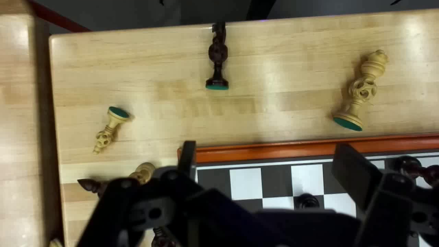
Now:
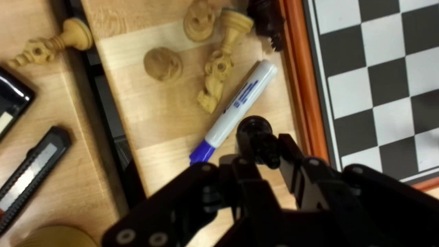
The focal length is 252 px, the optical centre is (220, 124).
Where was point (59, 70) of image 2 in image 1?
out of view
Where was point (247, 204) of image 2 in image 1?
on the gripper
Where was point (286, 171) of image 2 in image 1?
on the gripper
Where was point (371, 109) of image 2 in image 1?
out of view
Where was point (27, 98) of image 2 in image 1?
out of view
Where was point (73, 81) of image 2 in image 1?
out of view
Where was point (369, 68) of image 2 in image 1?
out of view
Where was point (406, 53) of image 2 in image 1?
out of view
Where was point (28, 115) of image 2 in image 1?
out of view
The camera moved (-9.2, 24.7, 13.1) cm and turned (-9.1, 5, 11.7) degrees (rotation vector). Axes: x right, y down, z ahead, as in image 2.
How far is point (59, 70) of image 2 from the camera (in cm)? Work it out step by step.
Same point in image 1: out of view, so can't triangulate
Depth by eye ≈ 22.6 cm
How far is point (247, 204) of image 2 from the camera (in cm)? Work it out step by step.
Same point in image 1: it moves with the camera, so can't triangulate
Depth by eye ≈ 8.9 cm
